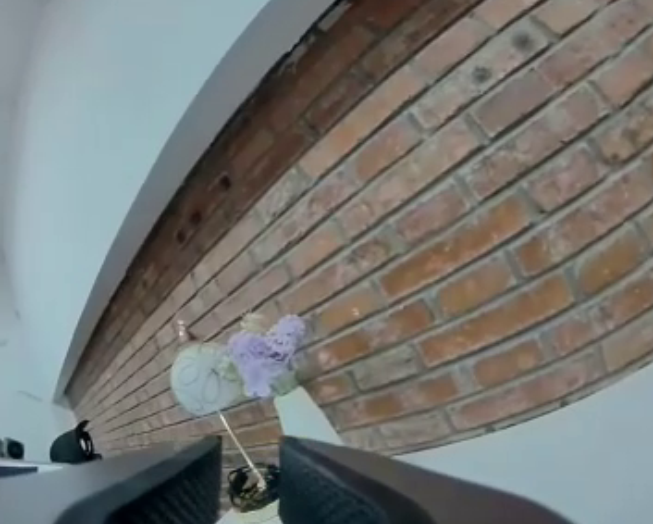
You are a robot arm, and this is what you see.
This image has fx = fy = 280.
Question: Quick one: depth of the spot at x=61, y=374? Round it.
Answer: About 1.07 m.

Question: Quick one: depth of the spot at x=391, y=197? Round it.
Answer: About 0.44 m.

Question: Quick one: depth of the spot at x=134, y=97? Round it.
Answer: About 0.46 m.

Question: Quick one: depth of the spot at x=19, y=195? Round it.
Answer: About 1.05 m.

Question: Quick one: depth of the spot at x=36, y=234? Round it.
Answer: About 0.90 m.

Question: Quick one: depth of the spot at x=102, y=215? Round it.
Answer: About 0.55 m.

